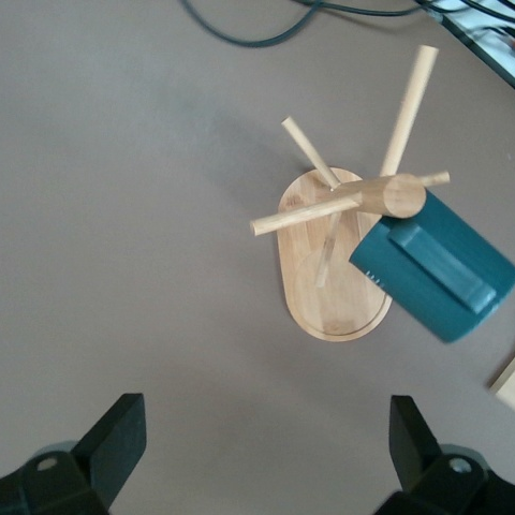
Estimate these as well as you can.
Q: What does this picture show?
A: A teal mug hangs from a wooden mug tree on a plain grey surface, with two black gripper fingers at the bottom and dark cables at the top.
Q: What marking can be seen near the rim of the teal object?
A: There is a row of short, light-coloured marks near its rim.
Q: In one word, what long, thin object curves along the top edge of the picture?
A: Cable
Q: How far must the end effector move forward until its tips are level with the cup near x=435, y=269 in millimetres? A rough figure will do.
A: About 96 millimeters
